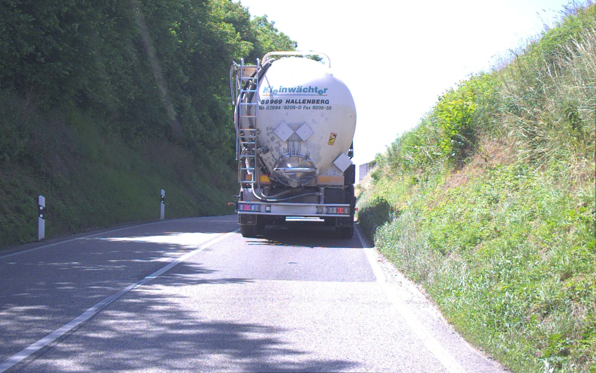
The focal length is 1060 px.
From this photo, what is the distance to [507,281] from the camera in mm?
10264

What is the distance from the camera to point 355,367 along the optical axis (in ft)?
26.2

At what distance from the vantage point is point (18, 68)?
2911 cm

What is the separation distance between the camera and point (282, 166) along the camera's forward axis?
69.5 feet

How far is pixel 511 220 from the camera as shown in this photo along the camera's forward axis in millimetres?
12114

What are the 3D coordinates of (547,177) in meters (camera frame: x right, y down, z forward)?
(3.01, -0.06, 12.72)

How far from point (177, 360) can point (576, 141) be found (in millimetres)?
5189

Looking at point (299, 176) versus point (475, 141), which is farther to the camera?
point (299, 176)

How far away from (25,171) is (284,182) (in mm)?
7234

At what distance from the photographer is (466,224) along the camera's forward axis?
1319cm

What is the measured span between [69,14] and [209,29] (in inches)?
751

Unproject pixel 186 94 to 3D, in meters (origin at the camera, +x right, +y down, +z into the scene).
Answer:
(-5.12, -4.11, 49.90)

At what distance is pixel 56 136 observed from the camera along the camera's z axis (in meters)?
28.6

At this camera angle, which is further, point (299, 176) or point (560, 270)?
point (299, 176)

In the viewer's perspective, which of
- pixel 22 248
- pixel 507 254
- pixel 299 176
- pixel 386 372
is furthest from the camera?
pixel 299 176

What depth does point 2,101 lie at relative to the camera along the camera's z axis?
25.9 metres

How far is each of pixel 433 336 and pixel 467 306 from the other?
90cm

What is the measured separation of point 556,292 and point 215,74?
141ft

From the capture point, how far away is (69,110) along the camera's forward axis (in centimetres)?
3583

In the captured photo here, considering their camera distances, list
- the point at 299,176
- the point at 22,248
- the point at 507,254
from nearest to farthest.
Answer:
the point at 507,254
the point at 22,248
the point at 299,176

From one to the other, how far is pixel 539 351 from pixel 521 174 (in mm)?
6102

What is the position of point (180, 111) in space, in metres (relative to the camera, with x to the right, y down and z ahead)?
(-5.39, -3.31, 49.50)

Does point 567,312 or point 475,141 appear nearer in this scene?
point 567,312
